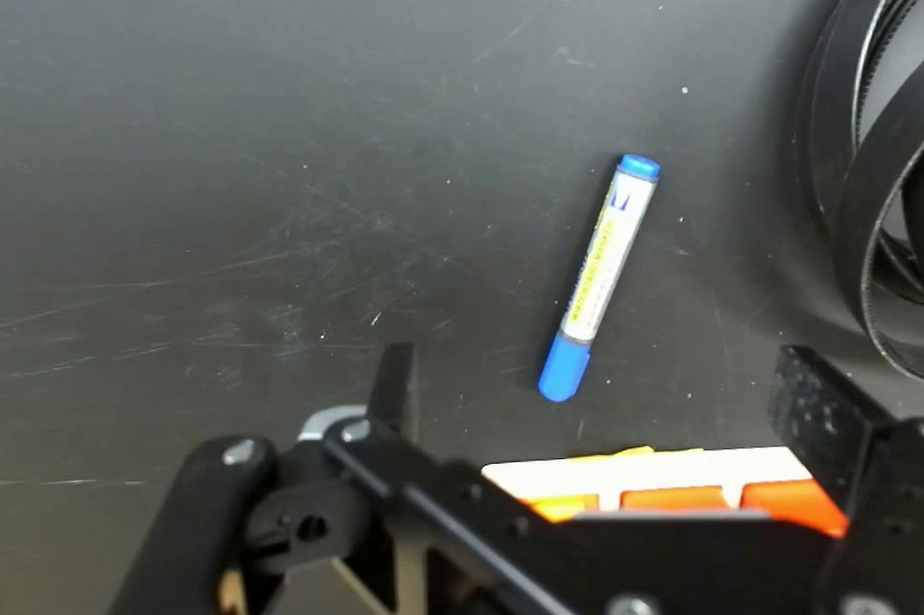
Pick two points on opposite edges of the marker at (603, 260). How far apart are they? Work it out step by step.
True span ≈ 13.0 cm
Endpoints: (550, 400), (643, 158)
Span in the image = sqrt((643 - 550)^2 + (400 - 158)^2) = 259 px
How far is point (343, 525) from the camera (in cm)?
11.5
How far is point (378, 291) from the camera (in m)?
0.330
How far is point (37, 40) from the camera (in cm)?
27.8
